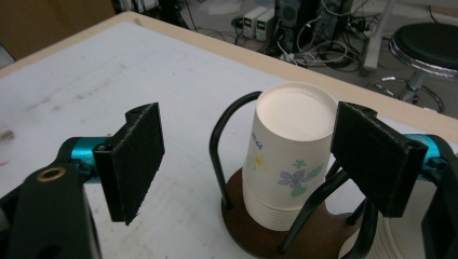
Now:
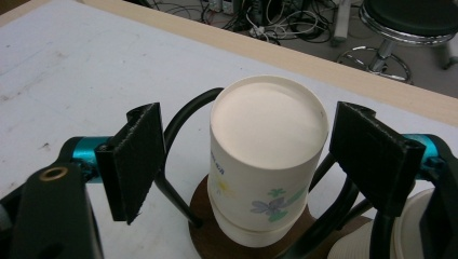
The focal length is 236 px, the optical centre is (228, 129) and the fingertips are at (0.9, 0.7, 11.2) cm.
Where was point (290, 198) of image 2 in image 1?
[309, 172]
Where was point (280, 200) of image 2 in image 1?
[301, 172]
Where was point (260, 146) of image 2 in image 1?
[289, 128]
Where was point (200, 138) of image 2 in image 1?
[234, 140]
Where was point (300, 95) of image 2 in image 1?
[321, 98]
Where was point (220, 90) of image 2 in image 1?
[260, 92]
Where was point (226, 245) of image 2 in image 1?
[252, 226]
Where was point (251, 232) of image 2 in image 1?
[275, 211]
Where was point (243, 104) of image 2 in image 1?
[278, 101]
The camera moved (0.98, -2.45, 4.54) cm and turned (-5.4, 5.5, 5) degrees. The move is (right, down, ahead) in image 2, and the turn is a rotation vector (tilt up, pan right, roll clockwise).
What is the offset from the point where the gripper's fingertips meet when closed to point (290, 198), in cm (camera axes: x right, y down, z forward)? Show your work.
In image 1: (309, 172)
Lens distortion: small
Without the rotation = (309, 172) rotated by (5.4, -5.5, -5) degrees = (286, 143)
Parallax in y = 143 - 198 = -55 px
Pixels from centre = 143 - 129 = 14 px
Depth = (focal length * move down - pixels from centre * move ahead) / parallax = (236 * (-2.45) - 14 * 4.54) / (-55) = (-578.2 - 63.56) / (-55) = -641.76 / (-55) = 11.7 cm
Right of the camera = (x - centre x) * depth / focal length = (290 - 228) * 11.7 / 236 = 3.1 cm
Down from the camera = (y - centre y) * depth / focal length = (198 - 129) * 11.7 / 236 = 3.4 cm
From the fingertips = (right, down, depth) - fingertips = (3.1, 3.4, 11.7) - (0.9, 0.7, 11.2) = (2.2, 2.7, 0.5) cm
Between the fingers? no
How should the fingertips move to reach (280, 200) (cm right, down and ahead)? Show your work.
In image 1: (301, 172)
Lens distortion: small
Without the rotation = (301, 172) rotated by (5.4, -5.5, -5) degrees = (279, 143)
Parallax in y = 143 - 200 = -57 px
Pixels from centre = 143 - 129 = 14 px
Depth = (focal length * move down - pixels from centre * move ahead) / parallax = (236 * (-2.45) - 14 * 4.54) / (-57) = (-578.2 - 63.56) / (-57) = -641.76 / (-57) = 11.3 cm
Right of the camera = (x - centre x) * depth / focal length = (280 - 228) * 11.3 / 236 = 2.5 cm
Down from the camera = (y - centre y) * depth / focal length = (200 - 129) * 11.3 / 236 = 3.4 cm
From the fingertips = (right, down, depth) - fingertips = (2.5, 3.4, 11.3) - (0.9, 0.7, 11.2) = (1.6, 2.7, 0.1) cm
Between the fingers? no
